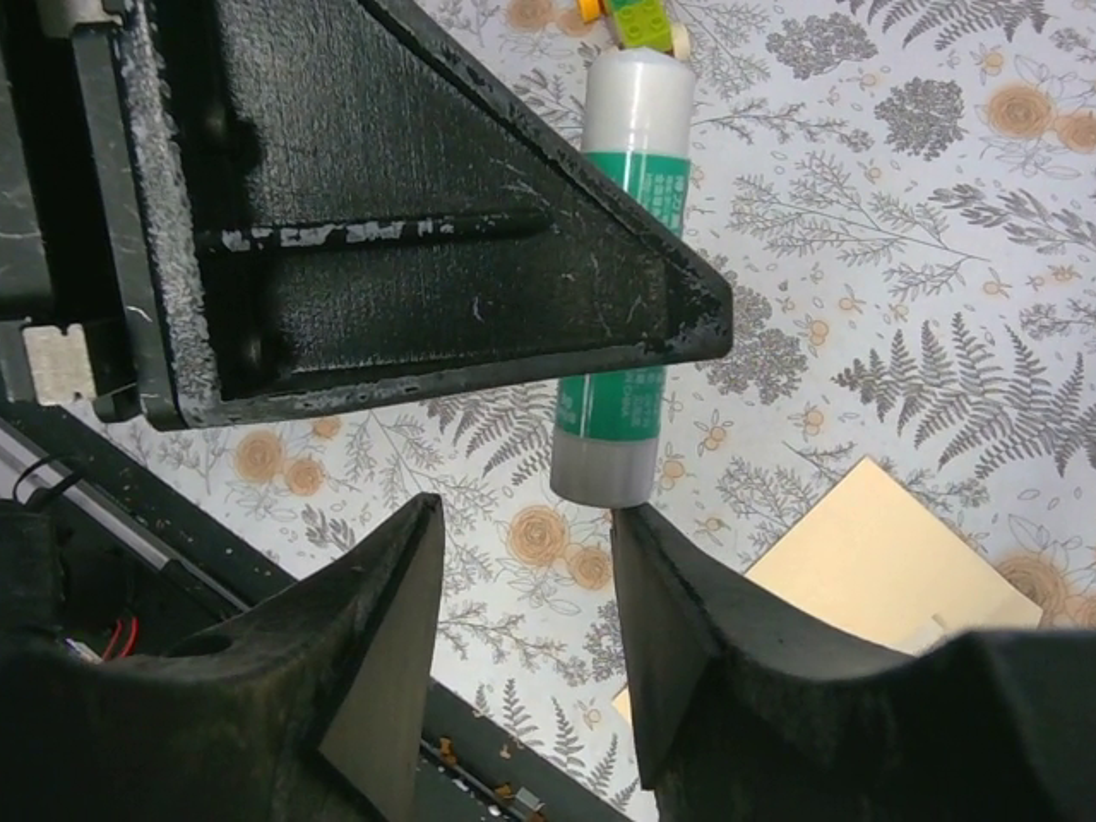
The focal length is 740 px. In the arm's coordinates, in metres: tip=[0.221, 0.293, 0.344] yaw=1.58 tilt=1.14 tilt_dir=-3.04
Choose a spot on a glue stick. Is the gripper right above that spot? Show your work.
Glue stick: pixel (641, 81)
Spot straight below the gripper: (640, 581)
Error right in the image ≈ 0.030 m
Error up in the image ≈ 0.060 m
Image right, in the arm's axes = (cos(yaw), sin(yaw)) = (cos(1.58), sin(1.58)) = (-0.009, 1.000)
Image up, in the arm's axes = (-sin(yaw), cos(yaw)) = (-1.000, -0.009)
Move = error right × image right + error up × image up = 0.030 × (-0.009, 1.000) + 0.060 × (-1.000, -0.009) = (-0.060, 0.029) m
New position = tip + move = (0.221, 0.293) + (-0.060, 0.029) = (0.161, 0.322) m
Length of the move = √((-0.060)² + 0.029²) = 0.067 m
Lined up (within 0.02 m)? 0.067 ≥ 0.02, so no
